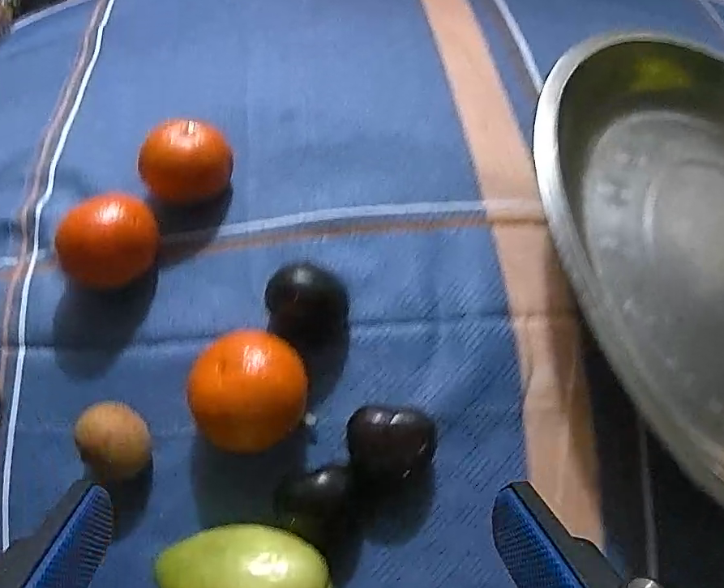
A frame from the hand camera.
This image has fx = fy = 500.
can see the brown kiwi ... yes
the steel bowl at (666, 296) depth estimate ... 7.0 inches
